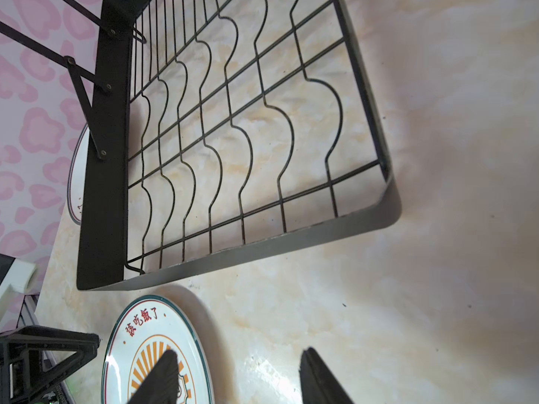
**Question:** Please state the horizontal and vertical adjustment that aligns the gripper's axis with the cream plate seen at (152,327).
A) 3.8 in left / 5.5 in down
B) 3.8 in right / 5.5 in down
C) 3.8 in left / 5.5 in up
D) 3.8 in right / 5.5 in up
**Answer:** A

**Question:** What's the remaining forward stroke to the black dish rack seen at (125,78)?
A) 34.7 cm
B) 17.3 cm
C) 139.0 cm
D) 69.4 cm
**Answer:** A

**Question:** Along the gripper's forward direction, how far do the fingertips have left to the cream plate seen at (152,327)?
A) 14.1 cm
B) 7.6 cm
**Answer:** A

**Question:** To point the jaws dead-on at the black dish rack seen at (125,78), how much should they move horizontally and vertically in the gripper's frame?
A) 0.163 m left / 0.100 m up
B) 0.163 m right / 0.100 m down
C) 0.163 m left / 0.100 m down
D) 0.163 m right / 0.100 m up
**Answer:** A

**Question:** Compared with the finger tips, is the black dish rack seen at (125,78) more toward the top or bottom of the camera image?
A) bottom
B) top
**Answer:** B

